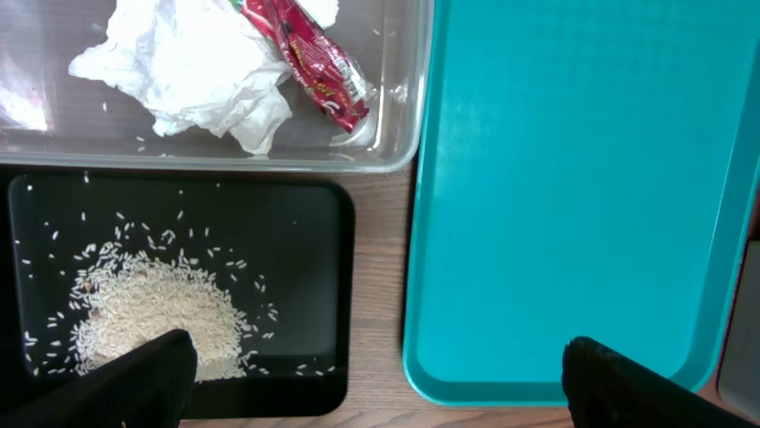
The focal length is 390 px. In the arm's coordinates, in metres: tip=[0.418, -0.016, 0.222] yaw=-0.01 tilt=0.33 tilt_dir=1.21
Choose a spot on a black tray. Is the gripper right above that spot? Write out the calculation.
Black tray: at (280, 219)
Going straight down, the gripper lands at: (347, 217)
Offset right in the image ~ -0.054 m
Offset up in the image ~ -0.001 m
Image right, in the arm's axes = (cos(yaw), sin(yaw)) = (cos(-0.01), sin(-0.01)) = (1.000, -0.010)
Image up, in the arm's axes = (-sin(yaw), cos(yaw)) = (0.010, 1.000)
Move = offset right * image right + offset up * image up = -0.054 * (1.000, -0.010) + (-0.001) * (0.010, 1.000) = (-0.054, 0.000) m
New position = tip + move = (0.418, -0.016) + (-0.054, 0.000) = (0.364, -0.016) m
Length of the move = sqrt((-0.054)**2 + 0.000**2) = 0.054 m
Lined up (within 0.02 m)? 0.054 >= 0.02, so no
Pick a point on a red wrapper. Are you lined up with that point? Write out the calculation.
Red wrapper: at (328, 75)
Going straight down, the gripper lands at: (347, 217)
Offset right in the image ~ -0.014 m
Offset up in the image ~ 0.105 m
Image right, in the arm's axes = (cos(yaw), sin(yaw)) = (cos(-0.01), sin(-0.01)) = (1.000, -0.010)
Image up, in the arm's axes = (-sin(yaw), cos(yaw)) = (0.010, 1.000)
Move = offset right * image right + offset up * image up = -0.014 * (1.000, -0.010) + 0.105 * (0.010, 1.000) = (-0.013, 0.105) m
New position = tip + move = (0.418, -0.016) + (-0.013, 0.105) = (0.405, 0.089) m
Length of the move = sqrt((-0.013)**2 + 0.105**2) = 0.106 m
Lined up (within 0.02 m)? 0.106 >= 0.02, so no
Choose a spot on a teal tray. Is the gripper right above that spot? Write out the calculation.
Teal tray: at (589, 152)
Going straight down, the gripper lands at: (347, 217)
Offset right in the image ~ 0.206 m
Offset up in the image ~ 0.055 m
Image right, in the arm's axes = (cos(yaw), sin(yaw)) = (cos(-0.01), sin(-0.01)) = (1.000, -0.010)
Image up, in the arm's axes = (-sin(yaw), cos(yaw)) = (0.010, 1.000)
Move = offset right * image right + offset up * image up = 0.206 * (1.000, -0.010) + 0.055 * (0.010, 1.000) = (0.207, 0.053) m
New position = tip + move = (0.418, -0.016) + (0.207, 0.053) = (0.625, 0.037) m
Length of the move = sqrt(0.207**2 + 0.053**2) = 0.214 m
Lined up (within 0.02 m)? 0.214 >= 0.02, so no
